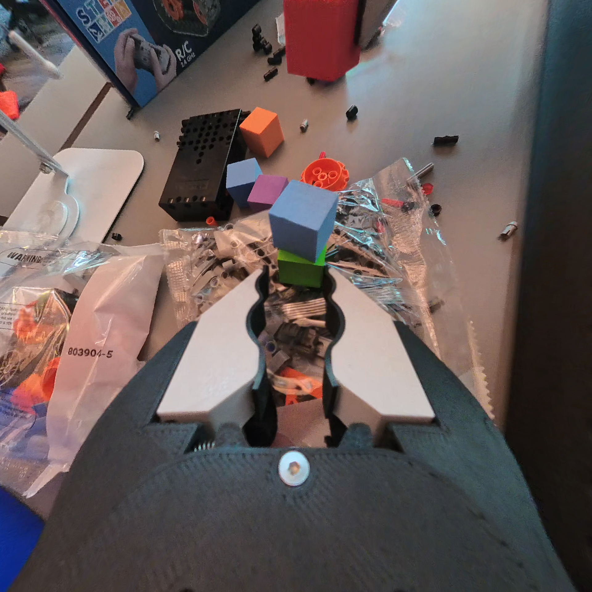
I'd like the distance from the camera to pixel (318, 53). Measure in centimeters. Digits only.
11
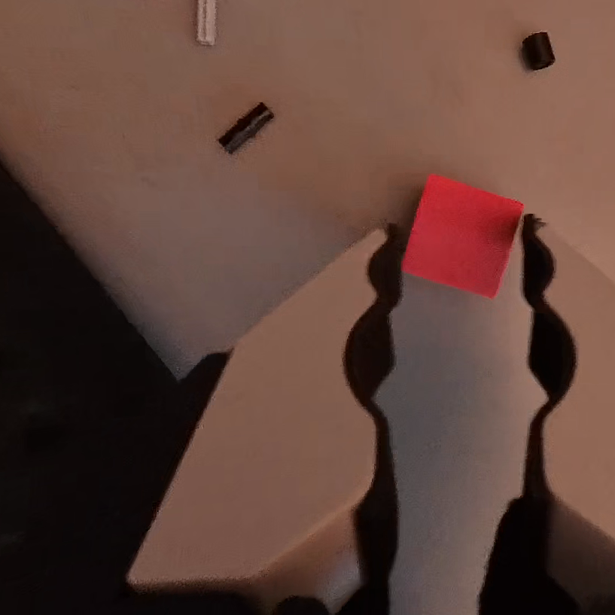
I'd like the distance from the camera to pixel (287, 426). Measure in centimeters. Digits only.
8
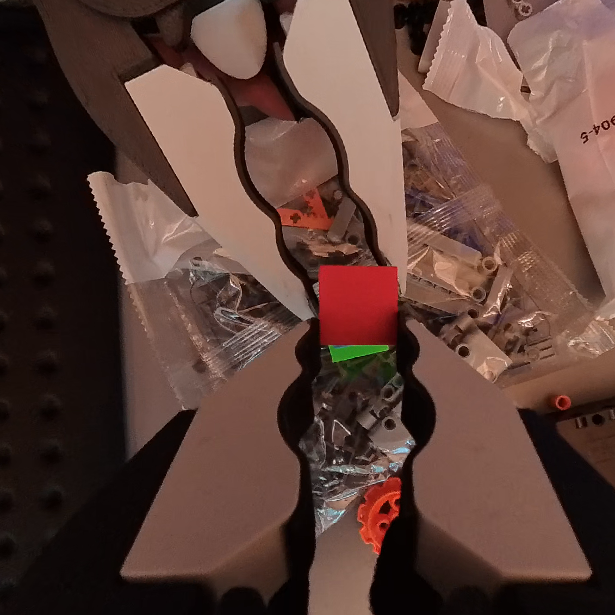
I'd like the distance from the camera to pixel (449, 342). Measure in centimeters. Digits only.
20
